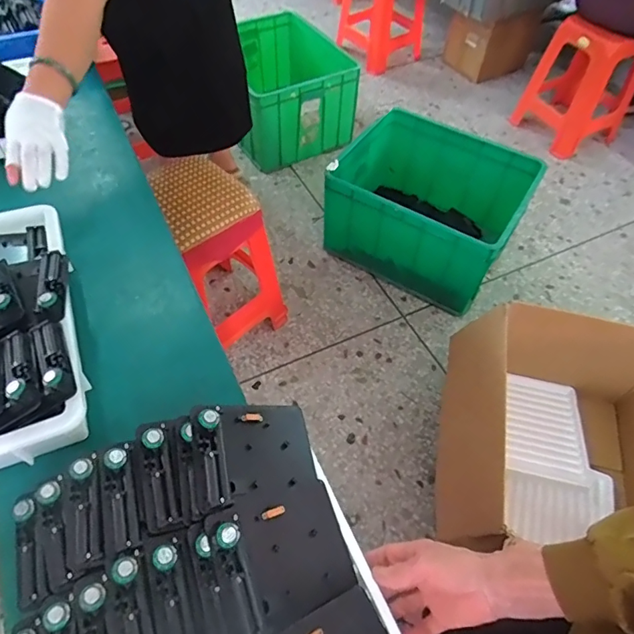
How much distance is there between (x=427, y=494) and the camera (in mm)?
1309

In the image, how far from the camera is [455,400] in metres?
1.037

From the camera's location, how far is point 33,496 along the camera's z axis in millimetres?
478

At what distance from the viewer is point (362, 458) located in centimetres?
137.2

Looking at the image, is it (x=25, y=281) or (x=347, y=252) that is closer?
(x=25, y=281)

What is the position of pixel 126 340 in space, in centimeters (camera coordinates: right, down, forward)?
(-27.4, 3.4, 67.7)

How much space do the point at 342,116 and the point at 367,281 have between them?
90.1 cm

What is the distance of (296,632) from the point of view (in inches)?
16.81

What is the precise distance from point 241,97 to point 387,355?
947 mm

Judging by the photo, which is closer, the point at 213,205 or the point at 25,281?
the point at 25,281

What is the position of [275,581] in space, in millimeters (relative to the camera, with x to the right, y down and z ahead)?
(-39, 244, 437)

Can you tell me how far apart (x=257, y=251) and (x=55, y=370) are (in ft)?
2.813

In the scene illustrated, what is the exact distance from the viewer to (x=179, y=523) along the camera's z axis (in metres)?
0.454

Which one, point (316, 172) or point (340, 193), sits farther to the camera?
point (316, 172)

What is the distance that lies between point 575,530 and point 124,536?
4.227 ft

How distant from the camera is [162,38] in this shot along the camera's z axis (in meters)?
1.206

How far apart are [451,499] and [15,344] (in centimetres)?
97.1

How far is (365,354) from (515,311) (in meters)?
0.533

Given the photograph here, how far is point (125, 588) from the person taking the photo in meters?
0.416

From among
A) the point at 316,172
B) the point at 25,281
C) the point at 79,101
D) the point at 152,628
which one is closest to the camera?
the point at 152,628

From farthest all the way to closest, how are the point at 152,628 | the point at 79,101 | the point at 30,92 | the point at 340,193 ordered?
the point at 340,193, the point at 79,101, the point at 30,92, the point at 152,628

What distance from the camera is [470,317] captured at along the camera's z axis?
1.695 meters

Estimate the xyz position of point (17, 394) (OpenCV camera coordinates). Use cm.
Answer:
(-31.1, 8.0, 49.0)
